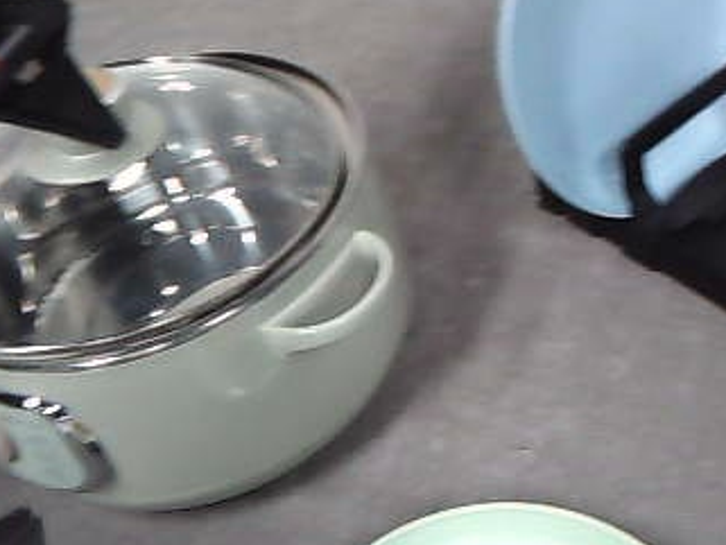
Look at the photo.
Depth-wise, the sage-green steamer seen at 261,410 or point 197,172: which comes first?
sage-green steamer seen at 261,410
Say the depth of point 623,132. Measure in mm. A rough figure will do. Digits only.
594
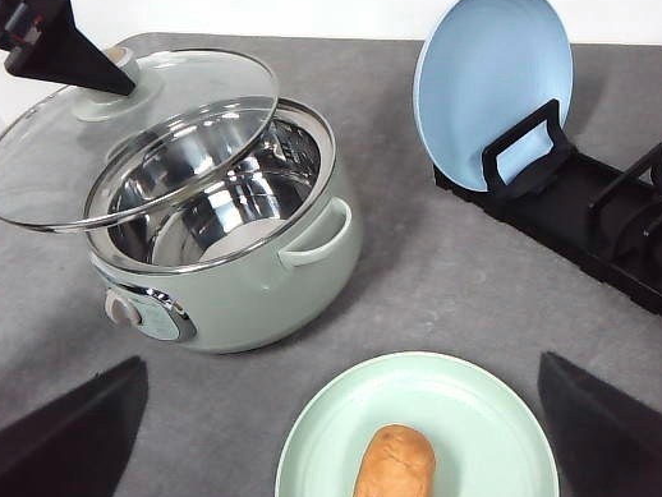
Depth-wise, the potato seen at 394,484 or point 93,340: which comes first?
potato seen at 394,484
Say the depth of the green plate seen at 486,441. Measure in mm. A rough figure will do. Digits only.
435
